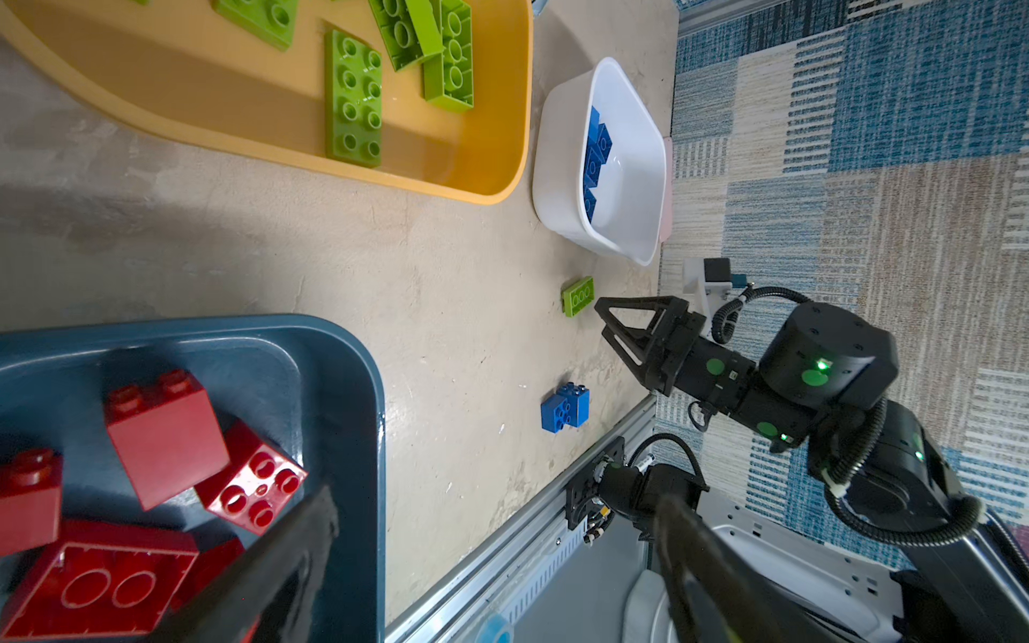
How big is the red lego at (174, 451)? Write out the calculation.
Real size ≈ 4.3 cm
Opposite edges: (146, 388), (190, 486)
Apparent size = sqrt((190 - 146)^2 + (486 - 388)^2) = 107 px
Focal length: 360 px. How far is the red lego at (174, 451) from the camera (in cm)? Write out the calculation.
Distance from the camera = focal length * real size / apparent size = 360 * 4.3 / 107 = 14.5 cm
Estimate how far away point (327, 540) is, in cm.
9.5
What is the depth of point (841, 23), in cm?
58.3
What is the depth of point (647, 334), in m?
0.38
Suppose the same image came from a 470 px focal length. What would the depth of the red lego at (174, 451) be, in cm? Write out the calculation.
Distance from the camera = focal length * real size / apparent size = 470 * 4.3 / 107 = 18.9 cm
